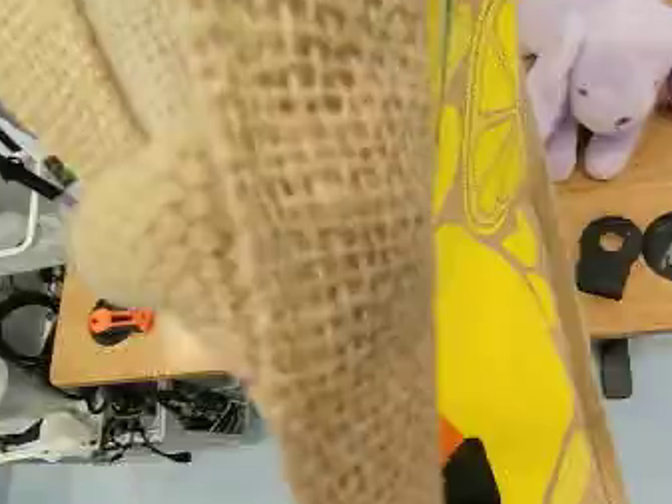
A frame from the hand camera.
* **the spot at 26,387/the spot at 635,124 closer to camera:** The spot at 635,124
* **the spot at 579,138 depth estimate:** 624 mm
* **Euclidean distance the spot at 118,321 to the spot at 613,387:** 1034 mm
* **farther from viewpoint the spot at 118,321 vs the spot at 214,429:** The spot at 214,429
* **sensor-to-spot at 613,387 distance:** 1020 mm
* **estimated depth of the spot at 16,337:** 1165 mm
* **Distance (the spot at 26,387, the spot at 579,138):** 1104 mm
